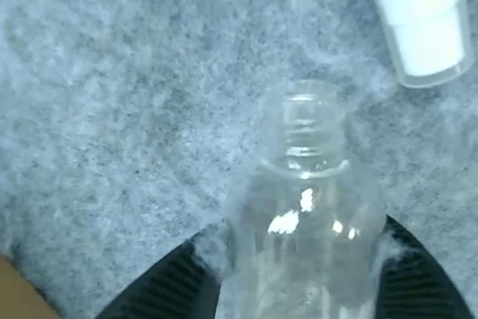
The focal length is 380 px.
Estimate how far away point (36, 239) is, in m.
0.129
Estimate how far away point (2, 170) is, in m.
0.116
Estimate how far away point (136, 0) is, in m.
0.094
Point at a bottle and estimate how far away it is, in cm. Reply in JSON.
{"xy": [307, 218], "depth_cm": 11.3}
